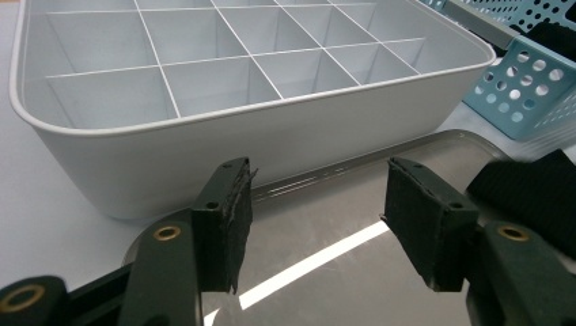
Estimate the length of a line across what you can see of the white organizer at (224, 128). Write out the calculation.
Real size ~ 27.9 cm
Opposite edges: (15, 110), (453, 110)
Size in pixels = 453 - 15 = 438 px
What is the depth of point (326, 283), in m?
0.17
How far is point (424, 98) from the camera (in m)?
0.21
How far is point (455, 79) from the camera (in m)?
0.21
